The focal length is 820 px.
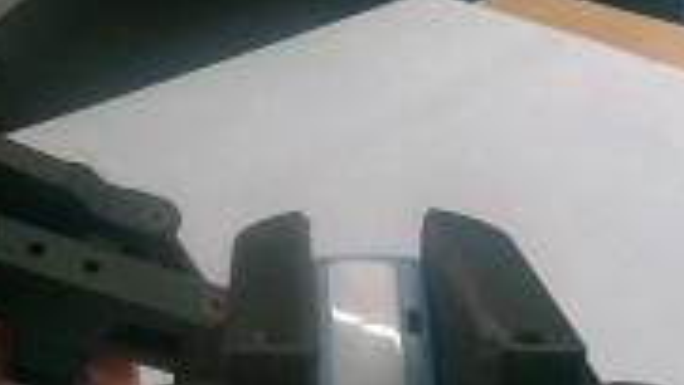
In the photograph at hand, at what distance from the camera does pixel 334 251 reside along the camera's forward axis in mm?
357

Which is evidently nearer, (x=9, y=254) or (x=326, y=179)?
(x=9, y=254)

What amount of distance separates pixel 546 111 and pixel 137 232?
0.330 meters

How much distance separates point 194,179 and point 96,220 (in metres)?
0.269

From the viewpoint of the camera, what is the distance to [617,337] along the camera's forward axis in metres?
0.293

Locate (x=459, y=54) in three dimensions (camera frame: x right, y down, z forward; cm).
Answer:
(7.2, -8.5, 52.1)

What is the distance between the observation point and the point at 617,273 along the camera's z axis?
324 millimetres

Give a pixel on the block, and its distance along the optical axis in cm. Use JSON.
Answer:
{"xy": [364, 352], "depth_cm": 8.0}

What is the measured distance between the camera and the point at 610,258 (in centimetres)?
33.3

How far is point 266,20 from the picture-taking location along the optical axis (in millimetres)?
1390

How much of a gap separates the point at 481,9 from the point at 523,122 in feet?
0.568

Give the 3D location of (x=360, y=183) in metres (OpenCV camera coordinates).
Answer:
(0.008, -0.004, 0.401)

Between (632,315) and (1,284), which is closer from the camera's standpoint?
(1,284)

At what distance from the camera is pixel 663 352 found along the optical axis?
285 millimetres

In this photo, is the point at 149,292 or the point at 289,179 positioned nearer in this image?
the point at 149,292

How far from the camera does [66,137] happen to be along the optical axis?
477 millimetres

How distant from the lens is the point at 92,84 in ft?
4.124

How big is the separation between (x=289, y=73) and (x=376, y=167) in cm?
13.6
